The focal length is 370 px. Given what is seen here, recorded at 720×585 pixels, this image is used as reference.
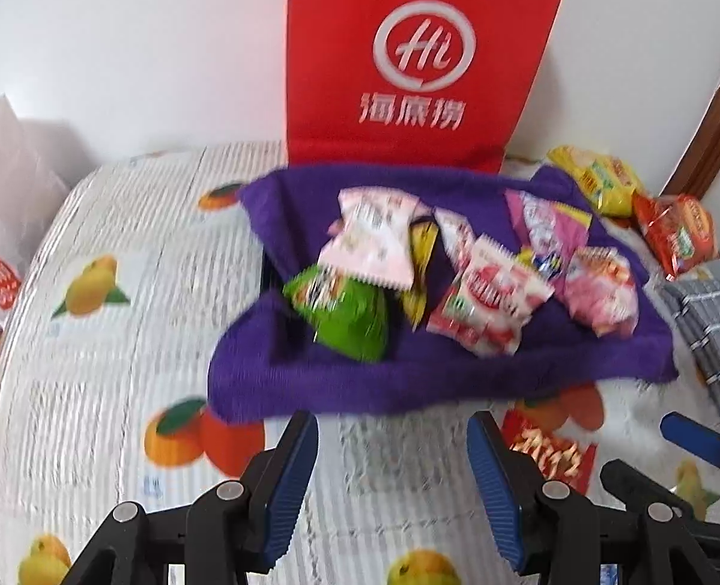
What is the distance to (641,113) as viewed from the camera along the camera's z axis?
0.413 m

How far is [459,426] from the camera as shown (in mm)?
218

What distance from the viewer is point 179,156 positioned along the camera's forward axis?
0.398 metres

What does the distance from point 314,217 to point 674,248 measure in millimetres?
422

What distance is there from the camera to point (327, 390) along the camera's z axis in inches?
7.89

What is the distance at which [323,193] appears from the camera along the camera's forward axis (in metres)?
0.325

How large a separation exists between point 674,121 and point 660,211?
0.867 feet

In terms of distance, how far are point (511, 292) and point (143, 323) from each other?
0.889 feet

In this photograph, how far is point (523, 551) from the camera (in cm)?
5.6

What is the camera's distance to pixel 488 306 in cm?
24.3

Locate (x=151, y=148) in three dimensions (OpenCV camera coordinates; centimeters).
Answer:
(-27.3, -19.2, 40.1)

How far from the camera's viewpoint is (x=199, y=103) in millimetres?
374

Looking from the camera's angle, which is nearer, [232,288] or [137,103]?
[232,288]

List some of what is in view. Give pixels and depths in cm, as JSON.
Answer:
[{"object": "purple towel", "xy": [459, 372], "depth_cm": 20.8}, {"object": "green packet", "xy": [347, 309], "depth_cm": 19.9}, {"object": "fruit-print cloth", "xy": [116, 366], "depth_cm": 22.3}, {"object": "pale pink packet", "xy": [372, 245], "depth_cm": 21.0}]

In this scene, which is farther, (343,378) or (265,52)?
(265,52)

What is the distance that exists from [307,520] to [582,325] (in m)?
0.259

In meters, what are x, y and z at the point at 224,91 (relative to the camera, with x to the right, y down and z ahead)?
(-0.164, -0.239, 0.370)

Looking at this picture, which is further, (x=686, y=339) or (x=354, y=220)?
(x=686, y=339)
